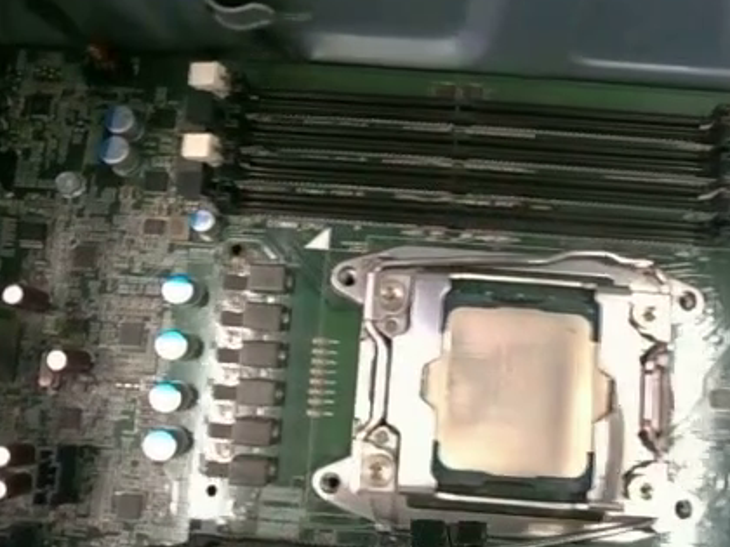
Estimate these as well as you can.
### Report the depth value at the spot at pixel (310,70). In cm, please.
20.2 centimeters

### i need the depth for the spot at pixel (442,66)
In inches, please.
7.9 inches

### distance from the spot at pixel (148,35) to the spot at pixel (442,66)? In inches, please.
3.3 inches

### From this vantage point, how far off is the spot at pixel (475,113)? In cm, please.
19.6 centimeters

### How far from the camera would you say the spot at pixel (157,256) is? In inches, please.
7.8 inches

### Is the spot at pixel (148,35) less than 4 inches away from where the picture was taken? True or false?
false

